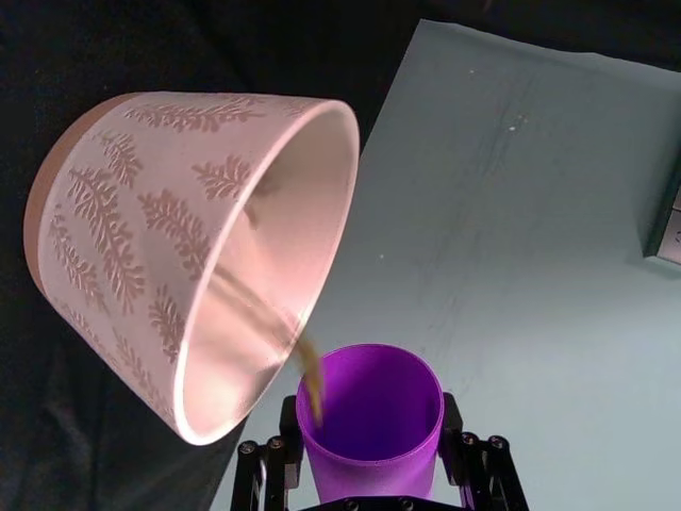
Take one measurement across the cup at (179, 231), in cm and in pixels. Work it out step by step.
Physical span ≈ 9.5 cm
Endpoints: (112, 367), (248, 95)
Apparent span = √((248 - 112)² + (367 - 95)²) = 304 px
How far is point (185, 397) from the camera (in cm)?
15.4
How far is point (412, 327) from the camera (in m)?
0.762
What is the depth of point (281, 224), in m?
0.218
